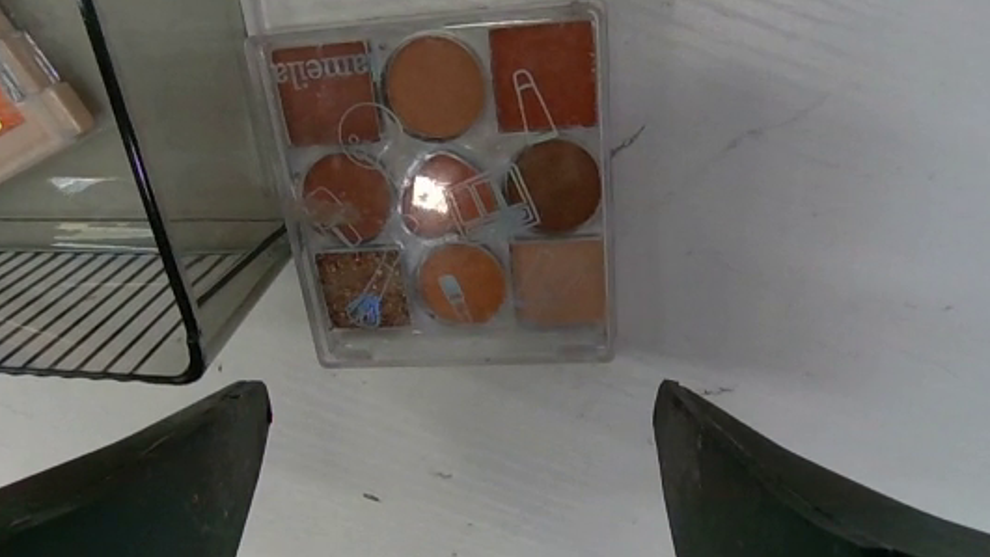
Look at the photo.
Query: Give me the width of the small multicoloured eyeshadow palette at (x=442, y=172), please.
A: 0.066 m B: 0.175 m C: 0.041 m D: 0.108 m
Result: A
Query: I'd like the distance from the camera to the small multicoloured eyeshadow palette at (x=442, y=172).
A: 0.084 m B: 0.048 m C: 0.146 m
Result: C
